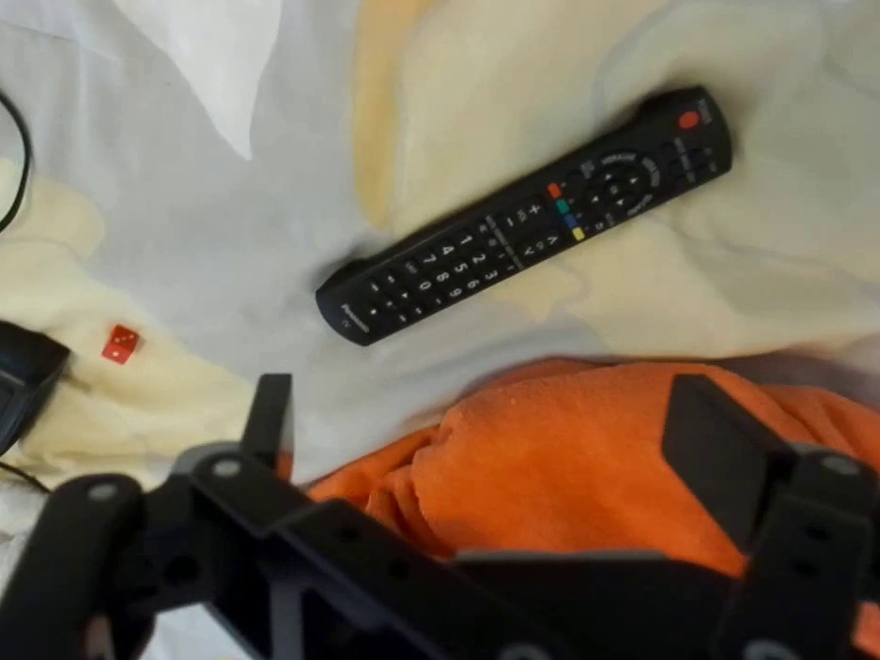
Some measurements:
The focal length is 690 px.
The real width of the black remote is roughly 1.7 inches.
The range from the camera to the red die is 16.0 inches.
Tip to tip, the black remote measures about 8.3 inches.
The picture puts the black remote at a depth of 13.1 inches.
